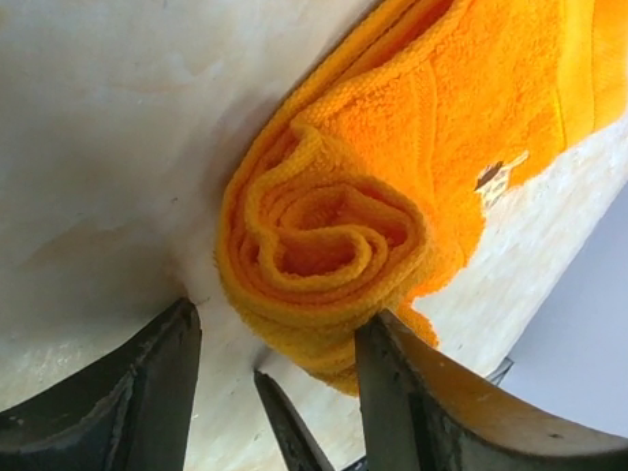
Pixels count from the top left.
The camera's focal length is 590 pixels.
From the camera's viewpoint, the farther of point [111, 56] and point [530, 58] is point [530, 58].
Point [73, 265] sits 111 millimeters from the camera.
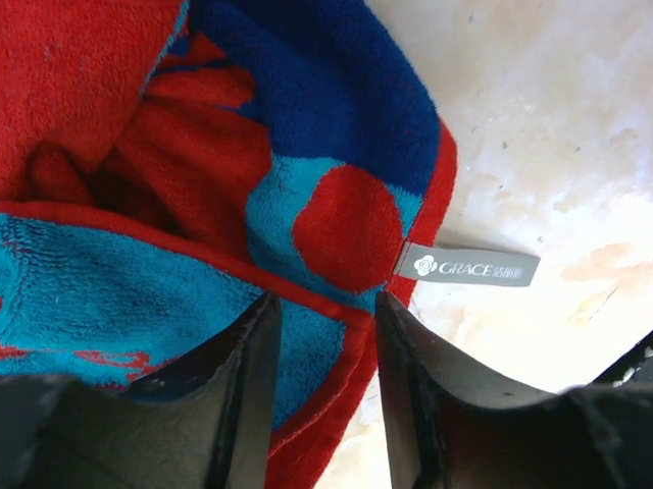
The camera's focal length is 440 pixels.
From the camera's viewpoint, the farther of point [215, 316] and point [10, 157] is point [215, 316].
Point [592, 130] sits 152 millimeters from the camera.
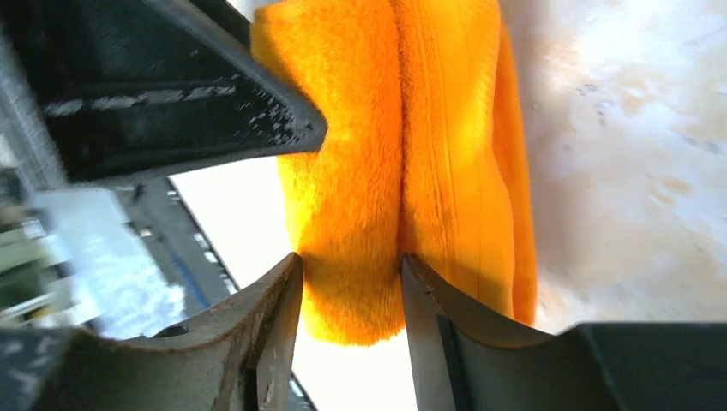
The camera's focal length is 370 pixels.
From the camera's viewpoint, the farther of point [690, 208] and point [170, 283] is point [170, 283].
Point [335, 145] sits 125 millimeters from the camera.
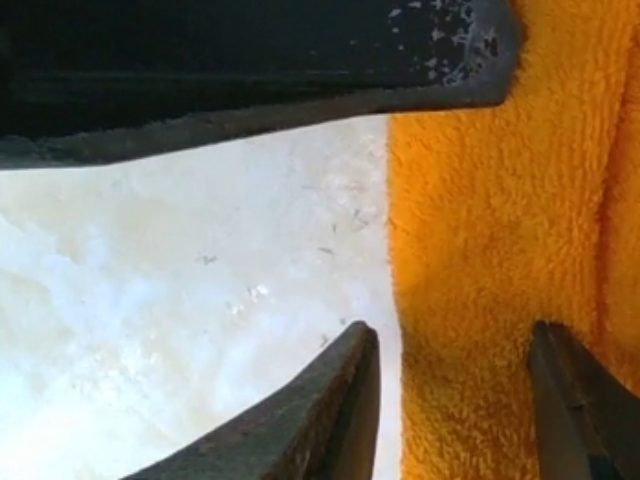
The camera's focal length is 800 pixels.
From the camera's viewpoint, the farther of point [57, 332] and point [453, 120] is point [57, 332].
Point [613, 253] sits 135 millimeters from the camera.
